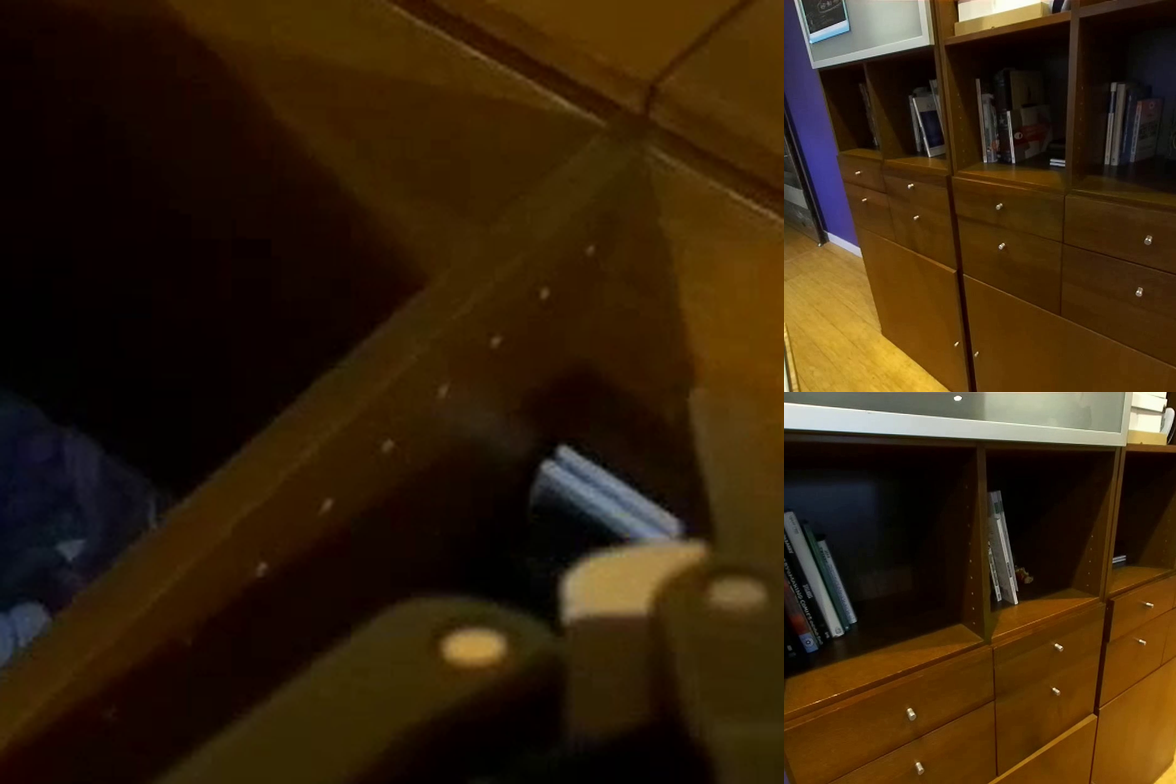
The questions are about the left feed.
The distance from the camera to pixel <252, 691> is 56.6cm.
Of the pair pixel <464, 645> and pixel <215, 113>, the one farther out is pixel <215, 113>.
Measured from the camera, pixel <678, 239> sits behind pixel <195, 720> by 12.7cm.
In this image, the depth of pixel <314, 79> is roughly 72.7cm.
